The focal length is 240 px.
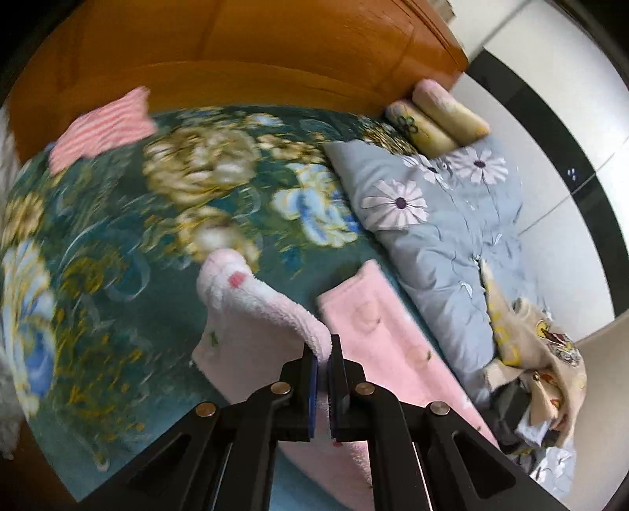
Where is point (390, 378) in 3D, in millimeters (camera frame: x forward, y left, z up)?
(293, -95, -141)

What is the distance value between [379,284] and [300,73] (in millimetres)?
579

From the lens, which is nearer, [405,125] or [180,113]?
[180,113]

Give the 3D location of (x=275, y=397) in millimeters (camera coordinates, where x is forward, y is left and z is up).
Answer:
(73, 15, -42)

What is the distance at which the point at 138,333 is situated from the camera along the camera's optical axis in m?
0.198

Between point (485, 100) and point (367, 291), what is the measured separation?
62.40 inches

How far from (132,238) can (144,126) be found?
0.888ft

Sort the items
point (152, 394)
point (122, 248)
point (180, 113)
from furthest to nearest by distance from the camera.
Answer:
point (180, 113), point (122, 248), point (152, 394)

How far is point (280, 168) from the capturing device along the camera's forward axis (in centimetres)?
41.4

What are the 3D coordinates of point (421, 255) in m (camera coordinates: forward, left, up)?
(0.386, -0.174, 0.031)

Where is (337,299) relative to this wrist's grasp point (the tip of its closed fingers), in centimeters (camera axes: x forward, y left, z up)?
(17.6, -2.3, 0.2)

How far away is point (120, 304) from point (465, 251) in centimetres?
62.6

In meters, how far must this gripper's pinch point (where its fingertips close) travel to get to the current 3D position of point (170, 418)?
0.193

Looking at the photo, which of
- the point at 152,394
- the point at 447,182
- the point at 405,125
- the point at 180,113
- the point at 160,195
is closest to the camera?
the point at 152,394

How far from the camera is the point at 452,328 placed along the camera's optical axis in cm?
36.4

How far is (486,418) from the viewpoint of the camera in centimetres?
32.2

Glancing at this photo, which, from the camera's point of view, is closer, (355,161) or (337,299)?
(337,299)

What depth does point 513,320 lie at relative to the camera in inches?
16.39

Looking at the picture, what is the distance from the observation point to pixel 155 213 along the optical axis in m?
0.264

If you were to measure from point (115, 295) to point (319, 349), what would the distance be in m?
0.249

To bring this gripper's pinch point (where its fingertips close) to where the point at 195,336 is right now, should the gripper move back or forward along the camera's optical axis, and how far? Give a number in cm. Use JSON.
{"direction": "forward", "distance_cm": 10.0}

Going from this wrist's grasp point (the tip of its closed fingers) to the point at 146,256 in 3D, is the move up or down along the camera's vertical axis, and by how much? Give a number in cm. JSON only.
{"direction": "up", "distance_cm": 5.5}

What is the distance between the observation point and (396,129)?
848mm

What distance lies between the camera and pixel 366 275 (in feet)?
1.093

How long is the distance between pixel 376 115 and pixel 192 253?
91.3 cm

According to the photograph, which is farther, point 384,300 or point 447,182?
point 447,182

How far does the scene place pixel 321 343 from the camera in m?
0.103
